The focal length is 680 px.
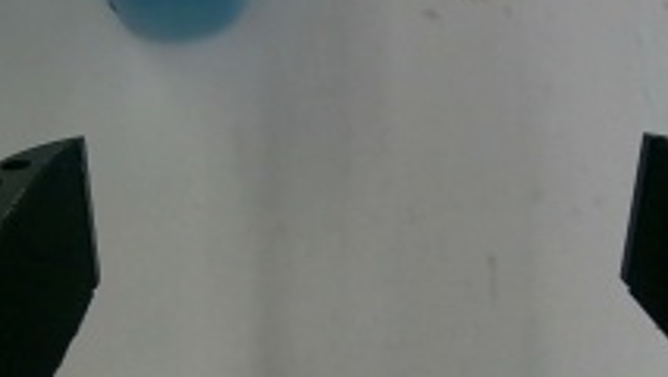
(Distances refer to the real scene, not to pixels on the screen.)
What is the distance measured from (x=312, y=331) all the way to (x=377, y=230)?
0.125 ft

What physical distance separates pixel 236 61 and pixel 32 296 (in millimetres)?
148

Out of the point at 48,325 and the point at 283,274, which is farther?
the point at 283,274

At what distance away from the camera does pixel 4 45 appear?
0.206 metres

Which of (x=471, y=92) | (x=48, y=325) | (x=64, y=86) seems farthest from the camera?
(x=471, y=92)

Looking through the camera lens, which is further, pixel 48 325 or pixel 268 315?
pixel 268 315

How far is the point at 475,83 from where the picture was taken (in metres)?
0.233

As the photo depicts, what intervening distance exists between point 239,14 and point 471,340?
0.130 metres

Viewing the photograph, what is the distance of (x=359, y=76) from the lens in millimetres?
226

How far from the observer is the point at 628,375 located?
0.238 meters

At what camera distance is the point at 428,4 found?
0.231m

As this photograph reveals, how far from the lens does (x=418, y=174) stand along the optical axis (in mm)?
228

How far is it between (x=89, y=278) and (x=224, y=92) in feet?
0.396

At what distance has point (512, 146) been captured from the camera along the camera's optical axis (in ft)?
0.768

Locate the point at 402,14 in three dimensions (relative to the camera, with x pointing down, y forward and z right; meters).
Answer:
(-0.059, 0.229, 0.023)

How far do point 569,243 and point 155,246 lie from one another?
0.136m

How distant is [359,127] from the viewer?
0.225 metres

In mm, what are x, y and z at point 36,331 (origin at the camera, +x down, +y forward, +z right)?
(17, 82, -36)

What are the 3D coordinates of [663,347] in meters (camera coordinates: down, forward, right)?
(0.052, 0.241, 0.110)

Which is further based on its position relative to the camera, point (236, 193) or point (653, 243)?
point (236, 193)

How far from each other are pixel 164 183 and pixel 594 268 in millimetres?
145

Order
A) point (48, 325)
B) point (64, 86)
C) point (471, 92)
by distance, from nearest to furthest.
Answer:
point (48, 325) < point (64, 86) < point (471, 92)

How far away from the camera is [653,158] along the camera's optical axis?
10.2 centimetres
